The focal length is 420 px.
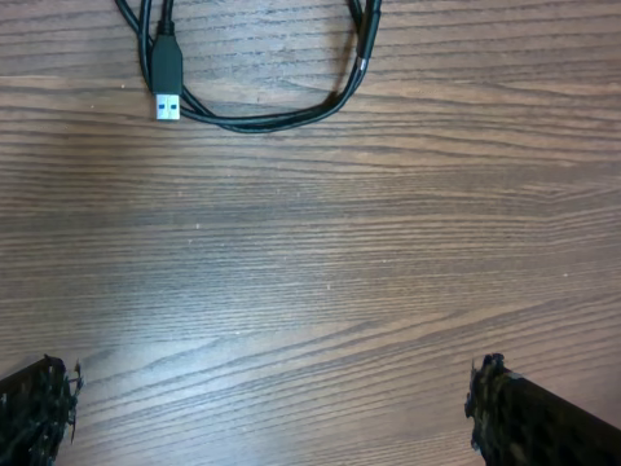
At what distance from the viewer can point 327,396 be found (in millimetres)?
323

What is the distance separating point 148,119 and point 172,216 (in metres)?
0.057

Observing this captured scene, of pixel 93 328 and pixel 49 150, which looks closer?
pixel 49 150

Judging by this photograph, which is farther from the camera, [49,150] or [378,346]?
[378,346]

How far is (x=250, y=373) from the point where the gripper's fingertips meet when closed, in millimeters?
216

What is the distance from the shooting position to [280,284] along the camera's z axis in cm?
28.1

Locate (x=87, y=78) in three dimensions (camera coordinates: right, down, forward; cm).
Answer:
(-11.7, -8.1, 21.1)

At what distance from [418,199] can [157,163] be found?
0.169m

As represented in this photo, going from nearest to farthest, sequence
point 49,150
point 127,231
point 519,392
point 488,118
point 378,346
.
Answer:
1. point 519,392
2. point 49,150
3. point 127,231
4. point 488,118
5. point 378,346

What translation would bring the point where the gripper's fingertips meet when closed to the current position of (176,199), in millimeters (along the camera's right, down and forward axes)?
(-71, -53, 149)

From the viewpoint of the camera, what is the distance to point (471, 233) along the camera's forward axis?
0.309 metres

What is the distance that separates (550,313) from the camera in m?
0.356

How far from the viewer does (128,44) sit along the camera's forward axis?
212 millimetres

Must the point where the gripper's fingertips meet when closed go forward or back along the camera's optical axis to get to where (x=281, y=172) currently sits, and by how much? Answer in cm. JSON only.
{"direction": "forward", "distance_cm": 16.2}

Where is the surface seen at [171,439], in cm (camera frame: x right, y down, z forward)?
(-10.2, 15.1, 29.8)

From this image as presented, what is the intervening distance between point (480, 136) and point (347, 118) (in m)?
0.094

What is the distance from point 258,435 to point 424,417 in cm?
14.1

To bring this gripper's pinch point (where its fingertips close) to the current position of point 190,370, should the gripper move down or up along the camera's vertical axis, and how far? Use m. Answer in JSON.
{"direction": "down", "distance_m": 0.061}

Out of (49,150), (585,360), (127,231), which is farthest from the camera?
(585,360)

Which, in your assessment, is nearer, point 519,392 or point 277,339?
point 519,392

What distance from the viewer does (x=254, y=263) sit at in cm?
27.1

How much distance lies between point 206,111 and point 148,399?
19.8 cm

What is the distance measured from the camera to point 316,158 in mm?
259

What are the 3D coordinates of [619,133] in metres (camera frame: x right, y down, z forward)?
(0.219, -0.071, 0.316)

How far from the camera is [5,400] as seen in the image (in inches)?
2.75

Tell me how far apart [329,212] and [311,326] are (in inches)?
3.30

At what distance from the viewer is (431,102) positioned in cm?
26.8
